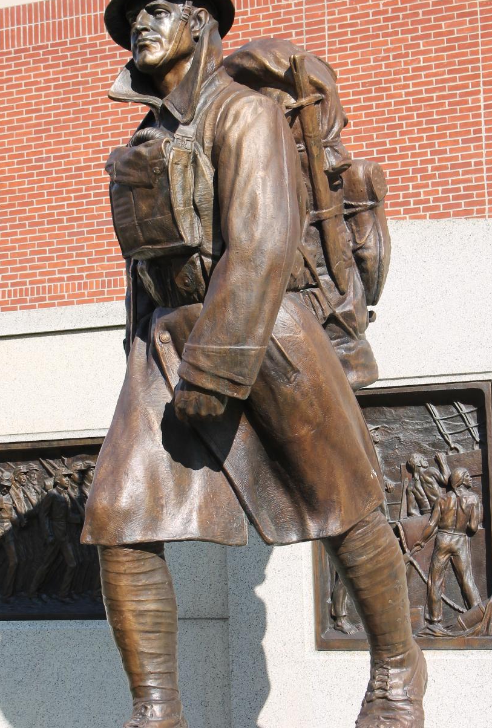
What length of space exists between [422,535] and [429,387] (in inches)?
28.2

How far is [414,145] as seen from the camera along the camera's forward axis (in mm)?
8941

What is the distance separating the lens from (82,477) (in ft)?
22.0

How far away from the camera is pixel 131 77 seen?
152 inches

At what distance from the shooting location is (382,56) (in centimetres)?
906

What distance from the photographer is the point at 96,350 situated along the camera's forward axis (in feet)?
21.9

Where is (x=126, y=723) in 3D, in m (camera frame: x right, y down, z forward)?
(-0.34, 1.03, 3.45)

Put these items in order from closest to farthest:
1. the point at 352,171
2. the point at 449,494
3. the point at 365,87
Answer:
the point at 352,171 → the point at 449,494 → the point at 365,87

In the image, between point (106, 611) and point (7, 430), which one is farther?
point (7, 430)

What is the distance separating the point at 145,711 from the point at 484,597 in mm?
2622

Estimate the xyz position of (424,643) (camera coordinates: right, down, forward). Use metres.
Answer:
(0.85, 1.33, 5.75)

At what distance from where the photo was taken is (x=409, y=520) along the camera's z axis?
5.93m

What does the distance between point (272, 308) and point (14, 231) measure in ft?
20.7

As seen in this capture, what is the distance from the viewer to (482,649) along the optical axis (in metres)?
5.62

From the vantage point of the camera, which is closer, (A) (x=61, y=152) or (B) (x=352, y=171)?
(B) (x=352, y=171)

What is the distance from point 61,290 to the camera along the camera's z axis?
930cm

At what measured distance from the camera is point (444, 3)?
29.3ft

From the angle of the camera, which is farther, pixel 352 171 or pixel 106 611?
pixel 352 171

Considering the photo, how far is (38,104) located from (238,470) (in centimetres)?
663

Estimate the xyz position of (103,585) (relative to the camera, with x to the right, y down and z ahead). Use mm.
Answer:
(-427, 661, 3629)

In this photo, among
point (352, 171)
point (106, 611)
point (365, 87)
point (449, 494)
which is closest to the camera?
point (106, 611)

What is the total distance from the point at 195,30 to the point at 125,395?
1.16m

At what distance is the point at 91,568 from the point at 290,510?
3188 millimetres
